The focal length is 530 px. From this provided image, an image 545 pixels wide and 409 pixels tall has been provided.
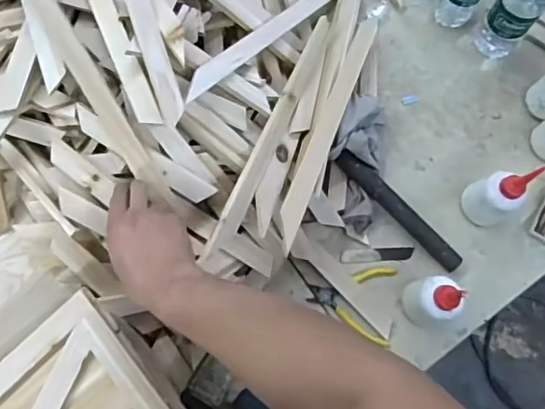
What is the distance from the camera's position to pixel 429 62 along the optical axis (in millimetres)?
818

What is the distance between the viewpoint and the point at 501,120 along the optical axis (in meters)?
0.804

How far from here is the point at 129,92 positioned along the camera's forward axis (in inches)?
23.70

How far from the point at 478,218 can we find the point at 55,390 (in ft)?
1.888

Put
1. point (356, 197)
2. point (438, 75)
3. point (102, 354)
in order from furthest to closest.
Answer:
point (438, 75) → point (356, 197) → point (102, 354)

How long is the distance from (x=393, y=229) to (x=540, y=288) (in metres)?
0.815

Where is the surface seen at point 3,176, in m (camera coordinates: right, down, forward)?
(-0.362, -0.039, 0.702)

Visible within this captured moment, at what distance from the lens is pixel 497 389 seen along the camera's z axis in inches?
51.43

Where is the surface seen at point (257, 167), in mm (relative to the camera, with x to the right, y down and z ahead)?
(-18, -47, 641)

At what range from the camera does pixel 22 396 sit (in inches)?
22.43

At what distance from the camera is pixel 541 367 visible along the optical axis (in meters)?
1.329

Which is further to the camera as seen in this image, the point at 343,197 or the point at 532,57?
the point at 532,57

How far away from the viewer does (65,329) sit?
0.576m

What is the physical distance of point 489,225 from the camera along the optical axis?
0.753 metres

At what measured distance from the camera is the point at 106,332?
583mm

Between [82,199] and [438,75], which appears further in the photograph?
[438,75]

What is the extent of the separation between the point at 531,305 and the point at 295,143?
0.975 metres

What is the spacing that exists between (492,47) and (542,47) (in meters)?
0.083

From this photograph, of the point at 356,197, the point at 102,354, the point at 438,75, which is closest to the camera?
the point at 102,354

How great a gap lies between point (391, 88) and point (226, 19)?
11.01 inches

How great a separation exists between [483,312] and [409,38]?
1.401 feet

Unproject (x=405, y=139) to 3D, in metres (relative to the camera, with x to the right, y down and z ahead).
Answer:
(0.202, -0.101, 0.795)

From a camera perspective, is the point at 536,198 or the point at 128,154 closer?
the point at 128,154
